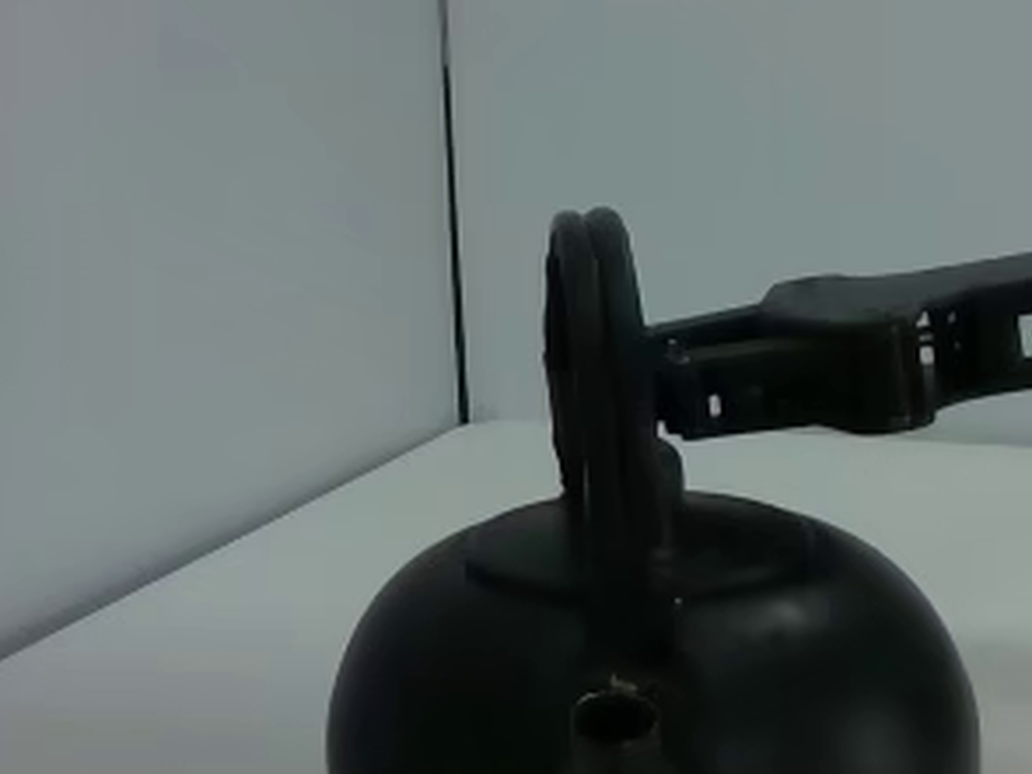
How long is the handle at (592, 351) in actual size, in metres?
0.075m.

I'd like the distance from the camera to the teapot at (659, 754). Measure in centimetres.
39.8cm.

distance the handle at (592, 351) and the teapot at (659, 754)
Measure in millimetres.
77mm.

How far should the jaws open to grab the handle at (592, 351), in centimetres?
1.9cm.

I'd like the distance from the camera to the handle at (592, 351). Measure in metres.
0.410m.

